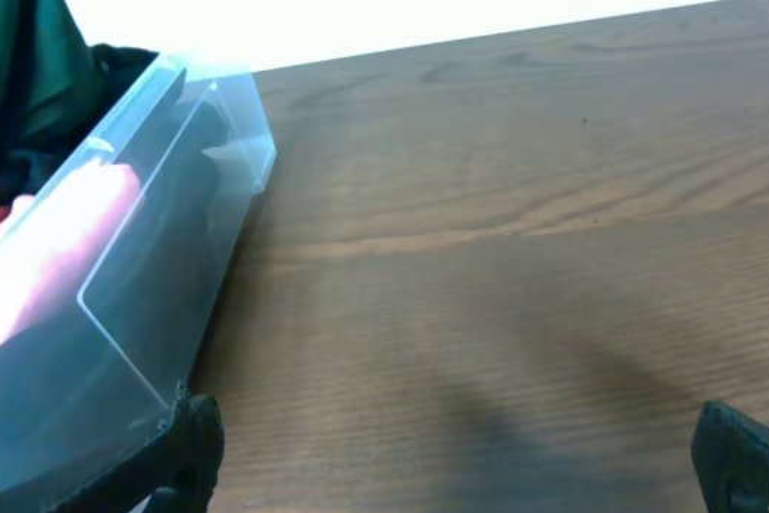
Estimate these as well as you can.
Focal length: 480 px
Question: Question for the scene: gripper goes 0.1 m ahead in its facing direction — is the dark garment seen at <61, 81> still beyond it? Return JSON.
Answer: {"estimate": true}

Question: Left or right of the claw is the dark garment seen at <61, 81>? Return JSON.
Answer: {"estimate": "left"}

